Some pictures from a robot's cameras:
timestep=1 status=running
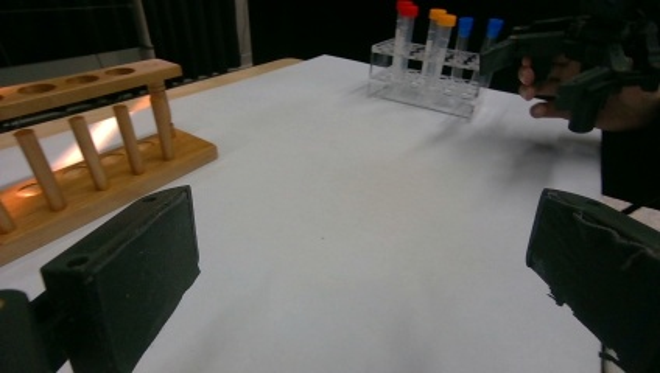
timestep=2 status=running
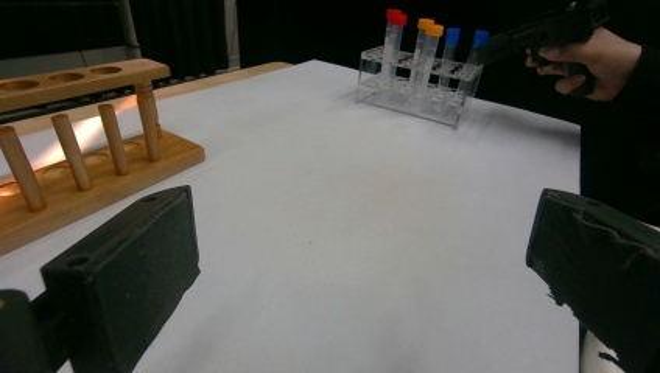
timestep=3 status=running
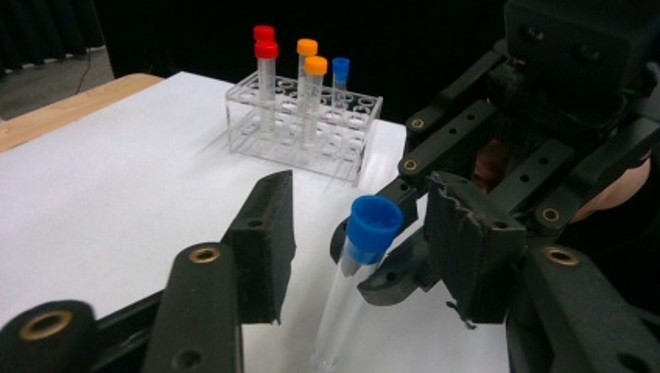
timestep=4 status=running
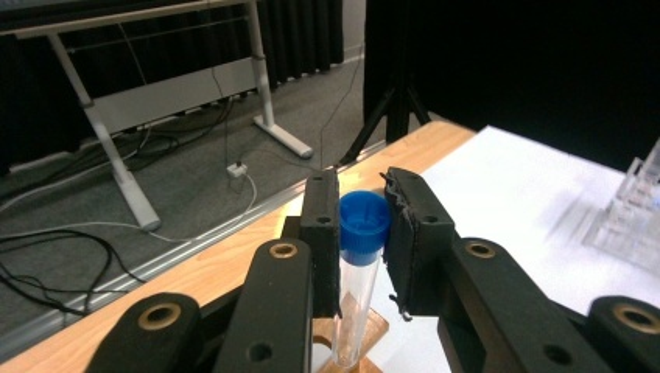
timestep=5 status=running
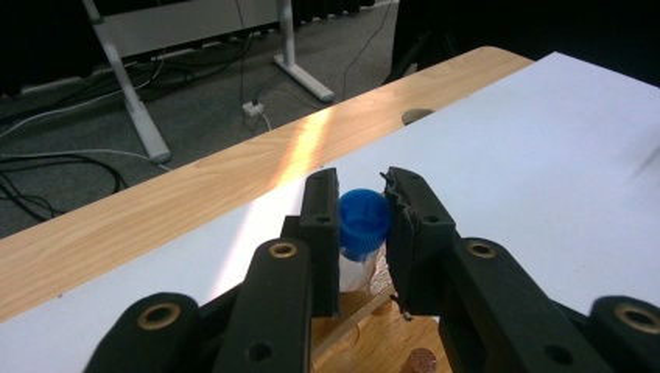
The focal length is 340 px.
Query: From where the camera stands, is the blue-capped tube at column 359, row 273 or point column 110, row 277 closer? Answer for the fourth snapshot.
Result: The blue-capped tube at column 359, row 273 is closer.
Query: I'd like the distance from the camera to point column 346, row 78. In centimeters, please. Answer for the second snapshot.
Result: Maybe 62.0 cm.
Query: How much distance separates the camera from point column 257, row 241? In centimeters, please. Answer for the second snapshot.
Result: Close to 24.5 cm.
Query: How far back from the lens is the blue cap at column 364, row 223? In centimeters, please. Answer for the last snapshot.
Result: Somewhere near 9.2 cm.
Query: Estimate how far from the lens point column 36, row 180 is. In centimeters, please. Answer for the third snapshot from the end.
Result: I'd estimate 32.0 cm.
